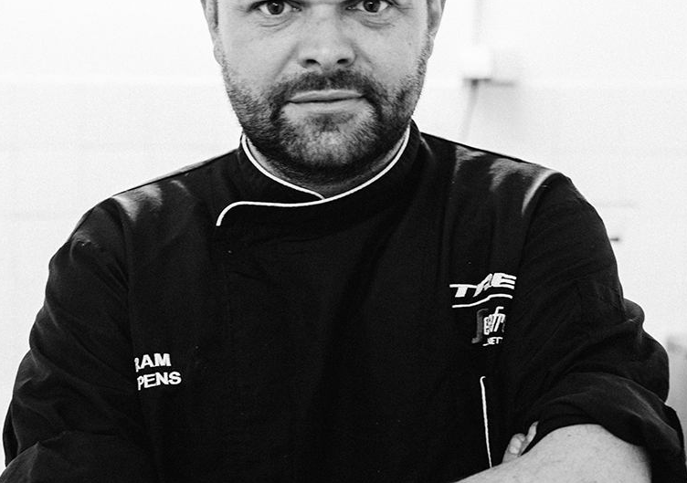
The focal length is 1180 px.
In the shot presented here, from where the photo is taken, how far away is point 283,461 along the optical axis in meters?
1.07

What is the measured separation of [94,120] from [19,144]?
162 mm

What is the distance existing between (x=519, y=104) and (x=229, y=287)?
4.88 feet

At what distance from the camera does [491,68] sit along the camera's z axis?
245cm

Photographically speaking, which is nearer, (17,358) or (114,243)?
(114,243)

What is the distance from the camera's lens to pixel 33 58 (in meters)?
2.45

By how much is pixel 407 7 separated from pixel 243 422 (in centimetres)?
40

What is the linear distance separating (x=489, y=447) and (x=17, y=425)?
0.42m

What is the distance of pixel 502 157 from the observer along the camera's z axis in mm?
1191

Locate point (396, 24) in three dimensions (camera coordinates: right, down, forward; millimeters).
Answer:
(47, -192, 1060)

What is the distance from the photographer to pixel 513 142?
2478 millimetres

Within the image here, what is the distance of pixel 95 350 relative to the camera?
1.06m

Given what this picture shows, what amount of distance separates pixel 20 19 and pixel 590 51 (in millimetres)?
1176

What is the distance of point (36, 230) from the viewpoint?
247 cm

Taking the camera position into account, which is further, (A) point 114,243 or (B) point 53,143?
(B) point 53,143

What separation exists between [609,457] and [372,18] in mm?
432

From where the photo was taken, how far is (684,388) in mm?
2308

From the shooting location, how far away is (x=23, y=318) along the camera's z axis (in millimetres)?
2475

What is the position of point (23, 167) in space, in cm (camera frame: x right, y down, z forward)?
(-66, -15, 246)

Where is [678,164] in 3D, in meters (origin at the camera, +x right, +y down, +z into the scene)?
(0.70, -0.16, 2.50)

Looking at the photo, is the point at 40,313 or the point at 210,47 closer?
the point at 40,313
